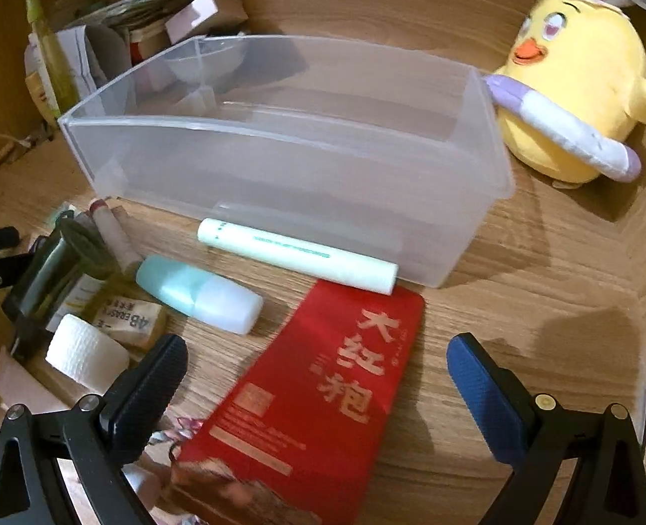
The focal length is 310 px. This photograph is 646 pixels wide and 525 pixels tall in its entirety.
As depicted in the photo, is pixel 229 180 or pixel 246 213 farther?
pixel 246 213

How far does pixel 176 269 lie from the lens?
0.144 m

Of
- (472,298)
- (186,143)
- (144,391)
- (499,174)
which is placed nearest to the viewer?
(144,391)

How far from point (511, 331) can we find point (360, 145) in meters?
0.122

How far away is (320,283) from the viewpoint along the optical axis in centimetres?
15.1

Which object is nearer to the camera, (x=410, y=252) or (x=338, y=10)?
(x=410, y=252)

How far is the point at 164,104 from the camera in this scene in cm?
22.0

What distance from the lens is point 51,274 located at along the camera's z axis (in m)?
0.107

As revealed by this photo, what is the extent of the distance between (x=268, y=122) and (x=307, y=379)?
0.729 feet

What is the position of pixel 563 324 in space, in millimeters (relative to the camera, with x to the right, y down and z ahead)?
(142, 38, 139)

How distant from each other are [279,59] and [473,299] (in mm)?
237

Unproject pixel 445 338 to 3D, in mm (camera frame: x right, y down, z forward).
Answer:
(59, 37, 139)

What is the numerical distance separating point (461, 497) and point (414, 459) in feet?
0.100

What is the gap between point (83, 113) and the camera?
0.480 ft

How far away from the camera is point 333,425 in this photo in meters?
0.103

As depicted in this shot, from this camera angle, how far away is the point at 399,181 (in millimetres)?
107

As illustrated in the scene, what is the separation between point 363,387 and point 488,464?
0.071 metres

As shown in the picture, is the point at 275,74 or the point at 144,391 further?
the point at 275,74

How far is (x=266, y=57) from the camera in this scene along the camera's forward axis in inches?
8.74

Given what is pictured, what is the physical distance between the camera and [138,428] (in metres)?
0.065

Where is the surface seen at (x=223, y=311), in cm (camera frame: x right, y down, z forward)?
(-4.5, 2.2, 13.3)

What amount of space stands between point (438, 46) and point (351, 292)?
11.77 inches

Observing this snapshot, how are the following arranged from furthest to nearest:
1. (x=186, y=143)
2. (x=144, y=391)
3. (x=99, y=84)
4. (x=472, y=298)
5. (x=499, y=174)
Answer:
(x=99, y=84), (x=472, y=298), (x=186, y=143), (x=499, y=174), (x=144, y=391)
